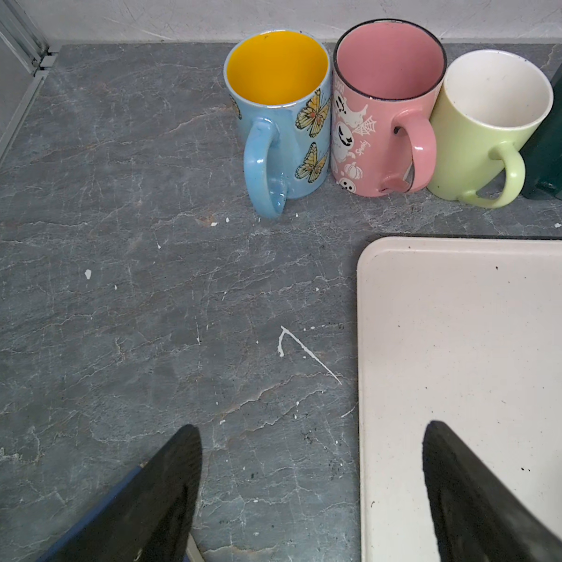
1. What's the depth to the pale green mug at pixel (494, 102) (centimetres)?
28.3 centimetres
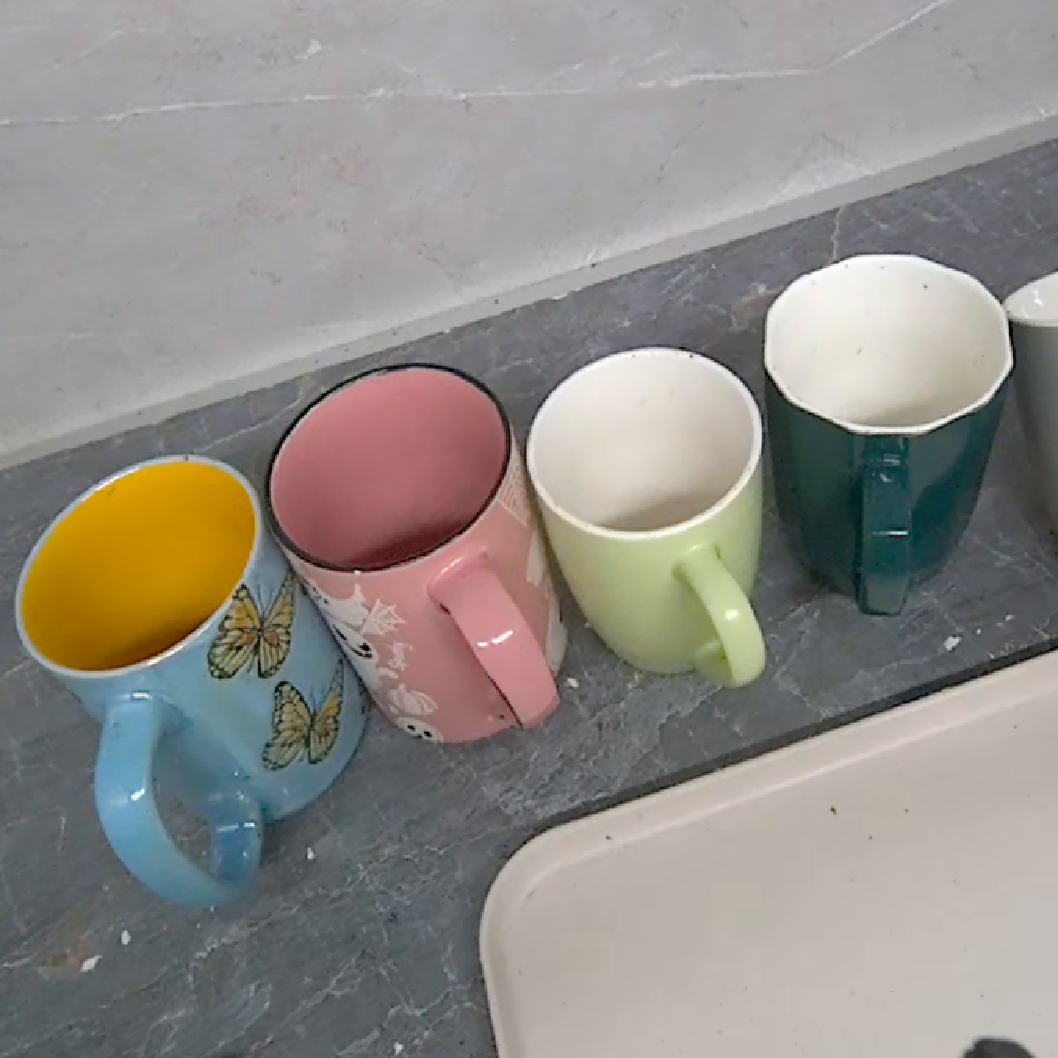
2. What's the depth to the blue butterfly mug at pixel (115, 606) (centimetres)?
38.4 centimetres
